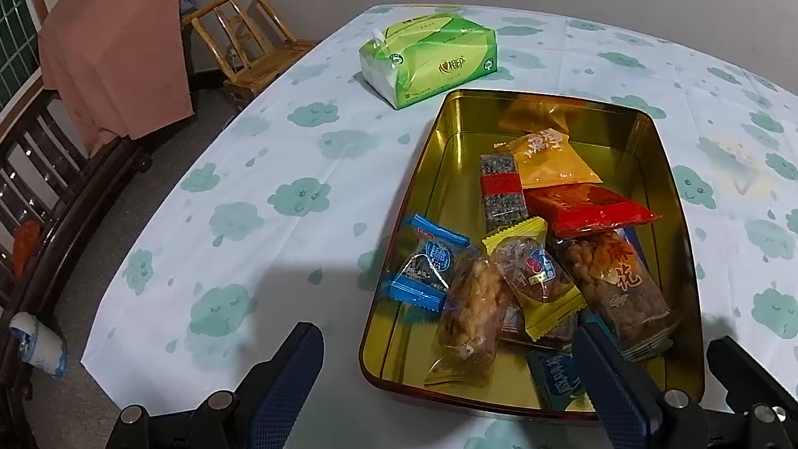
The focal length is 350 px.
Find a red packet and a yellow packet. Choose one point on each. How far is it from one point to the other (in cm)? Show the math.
Red packet: at (571, 209), depth ≈ 19.2 cm
Yellow packet: at (546, 292), depth ≈ 17.4 cm
Offset in the image plane ≈ 4.8 cm
Depth offset = 19.2 - 17.4 = 1.8 cm
Distance = √(offset in the image plane² + depth offset²) = √(4.8² + 1.8²) = 5.1 cm
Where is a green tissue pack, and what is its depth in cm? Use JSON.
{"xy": [428, 54], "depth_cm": 33.3}
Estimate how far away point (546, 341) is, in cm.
18.3
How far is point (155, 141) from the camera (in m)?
1.588
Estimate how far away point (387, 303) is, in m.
0.191
